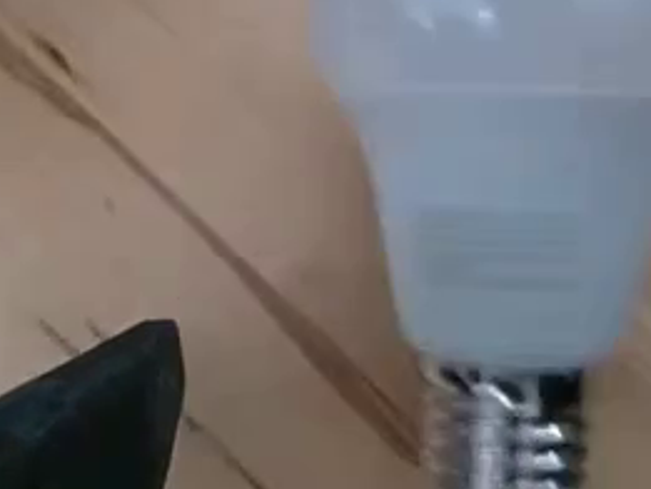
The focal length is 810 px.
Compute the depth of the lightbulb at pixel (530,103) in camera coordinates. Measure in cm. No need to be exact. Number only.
9
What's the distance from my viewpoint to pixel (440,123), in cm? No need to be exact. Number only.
10
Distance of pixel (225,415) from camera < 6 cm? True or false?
false
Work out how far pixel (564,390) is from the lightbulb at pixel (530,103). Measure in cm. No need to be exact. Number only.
4
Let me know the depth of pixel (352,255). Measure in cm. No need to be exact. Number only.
13
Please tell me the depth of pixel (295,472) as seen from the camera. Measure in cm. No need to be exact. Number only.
13
